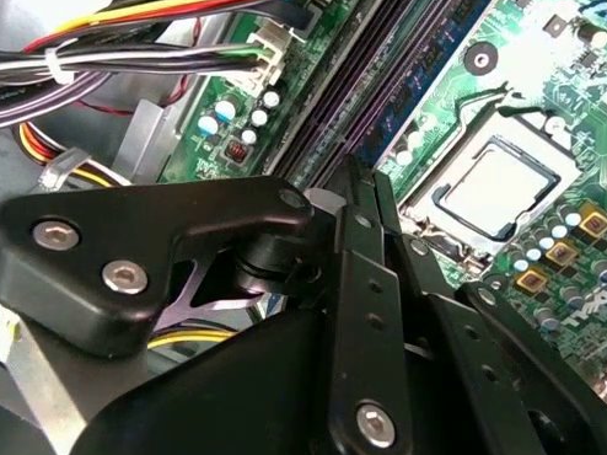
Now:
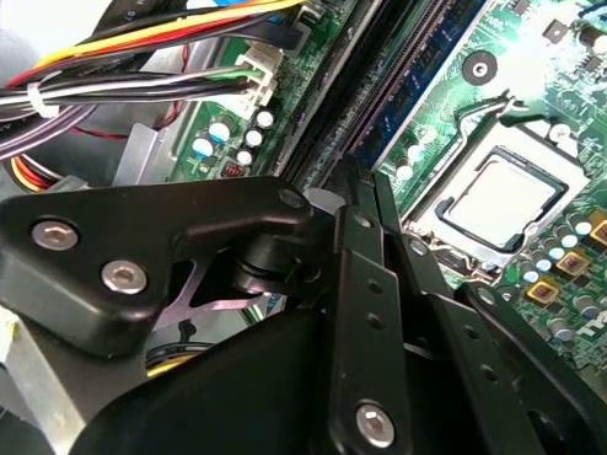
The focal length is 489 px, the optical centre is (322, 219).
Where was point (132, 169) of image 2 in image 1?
[135, 145]
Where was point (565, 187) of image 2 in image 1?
[558, 178]
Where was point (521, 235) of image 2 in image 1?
[513, 224]
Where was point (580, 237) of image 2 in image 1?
[570, 228]
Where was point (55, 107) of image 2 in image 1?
[71, 73]
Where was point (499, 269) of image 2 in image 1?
[490, 257]
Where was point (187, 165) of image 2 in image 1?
[191, 143]
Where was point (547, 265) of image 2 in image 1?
[537, 254]
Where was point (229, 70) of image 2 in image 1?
[240, 47]
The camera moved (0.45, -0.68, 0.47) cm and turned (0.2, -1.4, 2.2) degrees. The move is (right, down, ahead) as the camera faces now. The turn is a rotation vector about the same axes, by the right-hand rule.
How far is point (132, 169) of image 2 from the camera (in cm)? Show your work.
Same point in image 1: (135, 145)
Lens distortion: small
Corrected for the turn = (135, 145) rotated by (-0.2, 1.4, -2.2) degrees = (146, 154)
Parallax in y = 154 - 169 = -15 px
Pixels from centre = 154 - 219 = -65 px
Depth = (focal length * move down - pixels from centre * move ahead) / parallax = (489 * (-0.68) - (-65) * 0.47) / (-15) = (-332.52 - (-30.55)) / (-15) = -301.97 / (-15) = 20.1 cm
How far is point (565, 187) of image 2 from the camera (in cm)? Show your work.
Same point in image 1: (558, 178)
Lens distortion: small
Corrected for the turn = (558, 178) rotated by (-0.2, 1.4, -2.2) degrees = (571, 170)
Parallax in y = 170 - 187 = -17 px
Pixels from centre = 170 - 219 = -49 px
Depth = (focal length * move down - pixels from centre * move ahead) / parallax = (489 * (-0.68) - (-49) * 0.47) / (-17) = (-332.52 - (-23.03)) / (-17) = -309.49 / (-17) = 18.2 cm
